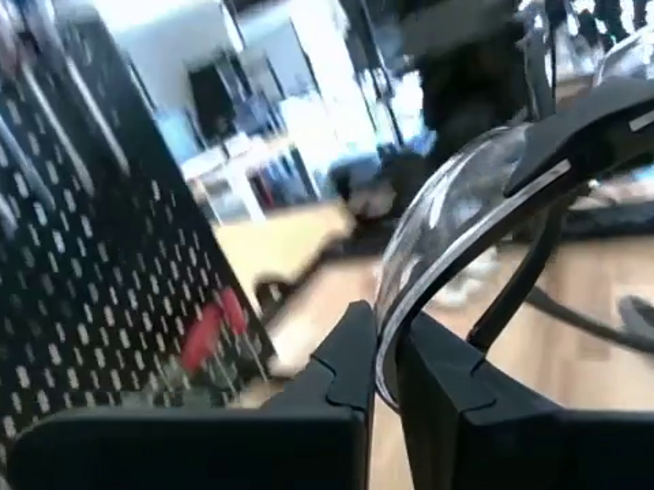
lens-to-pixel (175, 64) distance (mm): 4196
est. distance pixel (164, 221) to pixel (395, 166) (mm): 260
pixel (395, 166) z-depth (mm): 281
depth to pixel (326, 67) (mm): 3994
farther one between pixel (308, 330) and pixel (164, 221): pixel (308, 330)
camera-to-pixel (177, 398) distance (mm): 432
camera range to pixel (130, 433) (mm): 35
